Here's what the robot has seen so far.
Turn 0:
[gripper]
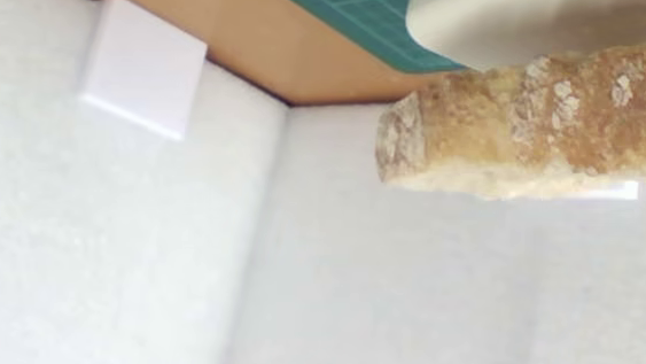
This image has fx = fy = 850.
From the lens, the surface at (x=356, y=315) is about 52 cm away.
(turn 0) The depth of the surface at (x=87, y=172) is 47 cm.
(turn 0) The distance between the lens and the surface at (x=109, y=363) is 49 cm.
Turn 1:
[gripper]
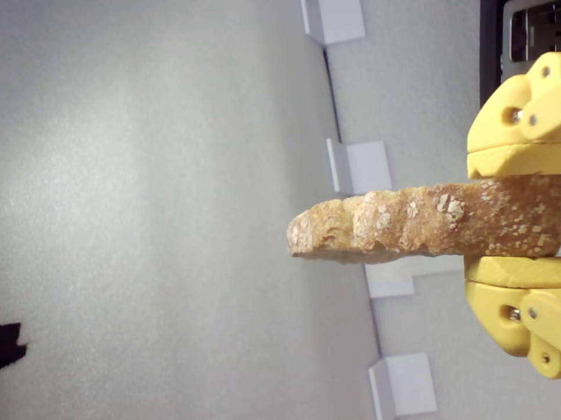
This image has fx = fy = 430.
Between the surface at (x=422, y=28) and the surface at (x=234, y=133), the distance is 36 cm.
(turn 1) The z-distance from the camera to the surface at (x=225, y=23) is 61 cm.
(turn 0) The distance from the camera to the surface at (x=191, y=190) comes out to 53 cm.
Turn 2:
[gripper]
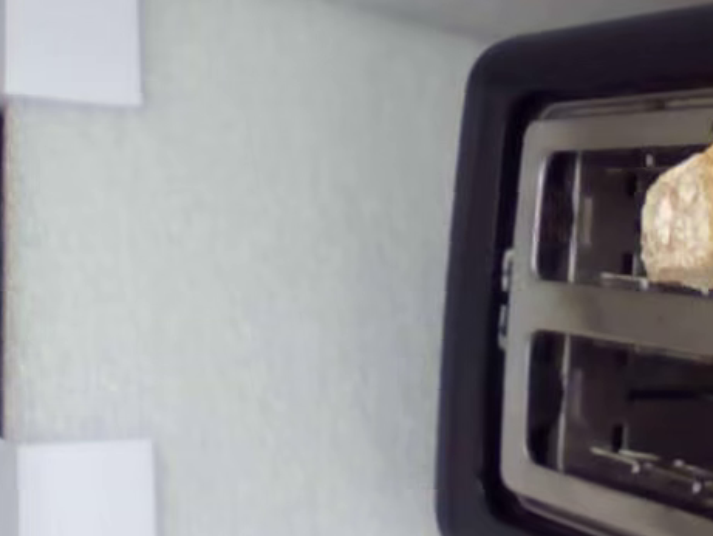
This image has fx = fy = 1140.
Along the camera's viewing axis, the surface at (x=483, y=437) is 53 cm out.
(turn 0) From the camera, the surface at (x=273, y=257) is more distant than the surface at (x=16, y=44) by 13 cm.
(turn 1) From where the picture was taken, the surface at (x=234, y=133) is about 60 cm away.
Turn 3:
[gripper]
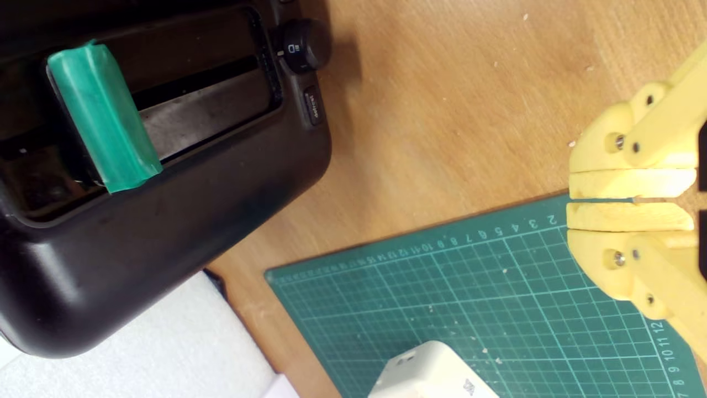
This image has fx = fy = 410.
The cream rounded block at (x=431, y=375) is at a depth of 41 cm.
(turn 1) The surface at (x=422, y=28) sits 73 cm from the camera.
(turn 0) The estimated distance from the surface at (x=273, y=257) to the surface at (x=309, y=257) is 3 cm.
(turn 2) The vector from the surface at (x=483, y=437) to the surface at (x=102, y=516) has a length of 17 cm.
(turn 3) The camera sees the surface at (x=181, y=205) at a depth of 24 cm.
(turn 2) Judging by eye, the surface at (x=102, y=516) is 53 cm from the camera.
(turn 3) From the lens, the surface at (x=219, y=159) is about 26 cm away.
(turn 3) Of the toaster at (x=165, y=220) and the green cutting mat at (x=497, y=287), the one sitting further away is the green cutting mat.
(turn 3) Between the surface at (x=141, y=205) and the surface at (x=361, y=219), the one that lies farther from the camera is the surface at (x=361, y=219).
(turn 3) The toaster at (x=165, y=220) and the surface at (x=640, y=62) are 30 cm apart.
